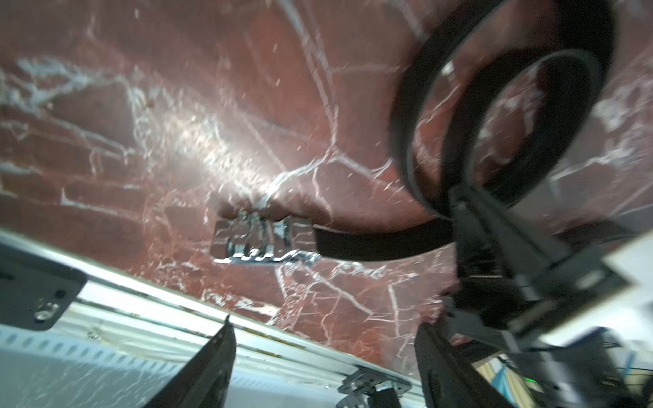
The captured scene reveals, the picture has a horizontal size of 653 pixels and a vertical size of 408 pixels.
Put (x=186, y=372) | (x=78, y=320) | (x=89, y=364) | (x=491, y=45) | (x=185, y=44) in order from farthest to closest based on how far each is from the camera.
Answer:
(x=89, y=364) → (x=78, y=320) → (x=491, y=45) → (x=185, y=44) → (x=186, y=372)

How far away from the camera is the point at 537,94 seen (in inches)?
8.04

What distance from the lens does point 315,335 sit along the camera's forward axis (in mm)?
327

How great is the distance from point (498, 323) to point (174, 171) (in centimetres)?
24.7

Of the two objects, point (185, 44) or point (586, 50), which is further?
point (586, 50)

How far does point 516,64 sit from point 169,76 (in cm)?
23.9

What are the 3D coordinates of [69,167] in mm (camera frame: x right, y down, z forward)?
(-170, -22, 151)

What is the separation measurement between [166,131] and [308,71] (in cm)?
10.2

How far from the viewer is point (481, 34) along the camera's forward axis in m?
0.17

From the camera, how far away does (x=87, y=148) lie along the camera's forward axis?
0.484ft

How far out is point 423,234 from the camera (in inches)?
10.15

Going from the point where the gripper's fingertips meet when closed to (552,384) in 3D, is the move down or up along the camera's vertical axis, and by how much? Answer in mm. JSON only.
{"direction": "down", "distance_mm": 61}

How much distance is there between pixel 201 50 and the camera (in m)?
0.14

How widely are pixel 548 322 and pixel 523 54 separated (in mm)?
179

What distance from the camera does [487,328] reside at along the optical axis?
156mm

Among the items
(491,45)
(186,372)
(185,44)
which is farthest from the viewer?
(491,45)

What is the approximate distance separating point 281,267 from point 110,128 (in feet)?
0.56

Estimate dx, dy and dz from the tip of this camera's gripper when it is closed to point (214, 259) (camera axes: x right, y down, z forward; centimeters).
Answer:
(-8.0, -1.3, 6.9)

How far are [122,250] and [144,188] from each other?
0.06 m

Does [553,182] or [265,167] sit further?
[553,182]

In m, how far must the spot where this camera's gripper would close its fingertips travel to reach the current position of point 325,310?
0.22

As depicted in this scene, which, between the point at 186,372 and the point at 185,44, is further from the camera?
the point at 185,44

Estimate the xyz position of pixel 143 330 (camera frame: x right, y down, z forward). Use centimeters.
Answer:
(-19.2, 12.6, 24.1)

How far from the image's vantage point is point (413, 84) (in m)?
0.16

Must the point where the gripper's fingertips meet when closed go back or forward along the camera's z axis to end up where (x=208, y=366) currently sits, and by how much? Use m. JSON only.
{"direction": "back", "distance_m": 0.022}

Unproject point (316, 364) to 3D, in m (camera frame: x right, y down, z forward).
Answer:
(-0.015, 0.246, 0.371)

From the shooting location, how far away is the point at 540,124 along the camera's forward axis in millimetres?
218
